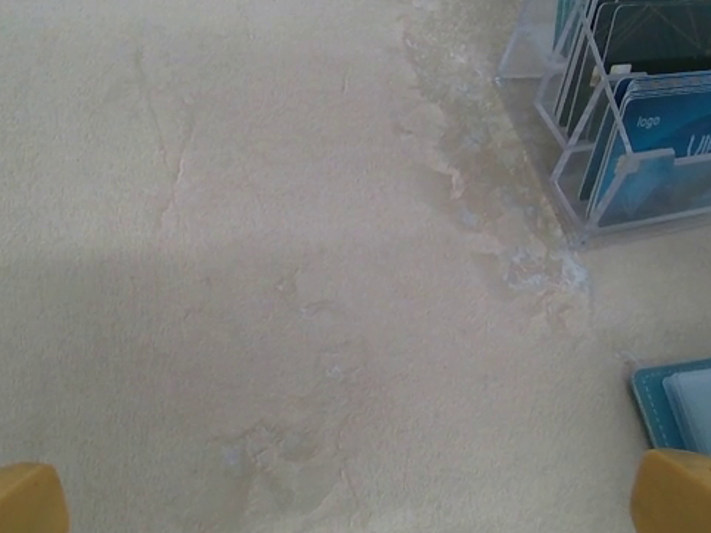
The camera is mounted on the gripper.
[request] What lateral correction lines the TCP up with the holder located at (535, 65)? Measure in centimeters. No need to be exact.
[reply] 10 centimeters right
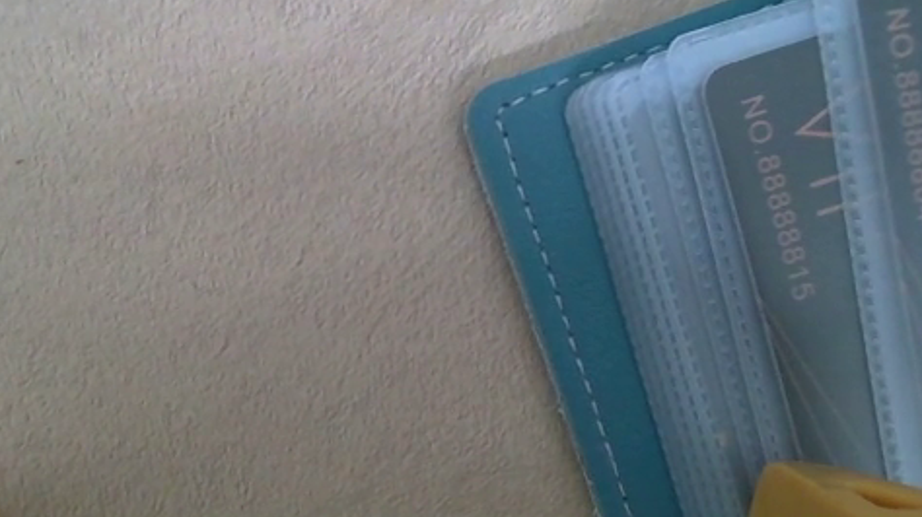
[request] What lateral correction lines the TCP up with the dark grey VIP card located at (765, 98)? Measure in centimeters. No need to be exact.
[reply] 5 centimeters right
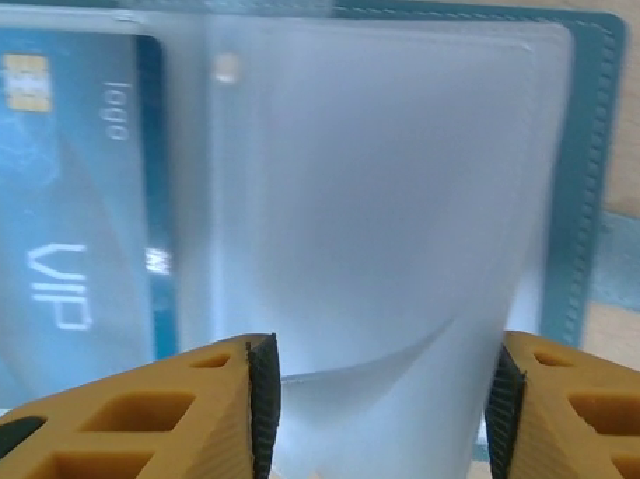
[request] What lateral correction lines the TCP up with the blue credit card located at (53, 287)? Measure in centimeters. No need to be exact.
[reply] 7 centimeters left
